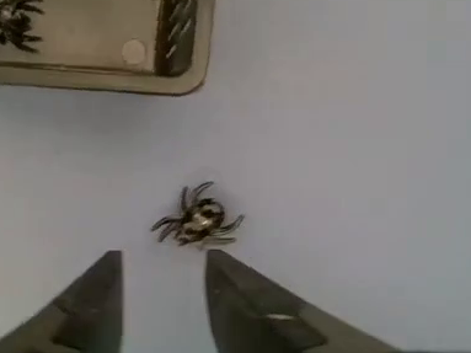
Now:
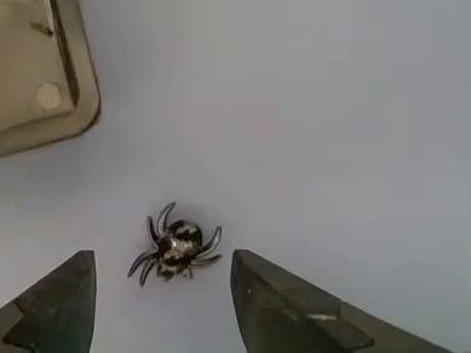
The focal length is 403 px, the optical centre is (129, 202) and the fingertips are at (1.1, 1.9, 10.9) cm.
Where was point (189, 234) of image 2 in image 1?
[212, 213]
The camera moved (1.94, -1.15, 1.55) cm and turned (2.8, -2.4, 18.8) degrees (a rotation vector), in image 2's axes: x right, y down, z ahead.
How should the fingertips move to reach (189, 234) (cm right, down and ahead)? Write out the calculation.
Match in image 1: (212, 213)
Lens distortion: small
Corrected for the turn = (212, 213) rotated by (-2.8, 2.4, -18.8) degrees = (232, 202)
Disparity in x = 232 − 189 = 43 px
Pixels from centre = 232 − 129 = 103 px
Depth = (focal length × move right − pixels from centre × move ahead) ÷ disparity = (403 × 1.94 − 103 × 1.55) ÷ 43 = (781.82 − 159.65) ÷ 43 = 622.17 ÷ 43 = 14.5 cm
Right of the camera = (x − centre x) × depth ÷ focal length = (189 − 129) × 14.5 ÷ 403 = 2.2 cm
Down from the camera = (y − centre y) × depth ÷ focal length = (234 − 202) × 14.5 ÷ 403 = 1.2 cm
From the fingertips = (right, down, depth) − fingertips = (2.2, 1.2, 14.5) − (1.1, 1.9, 10.9) = (1.1, -0.7, 3.6) cm
Would closing now pinch that exact spot? no
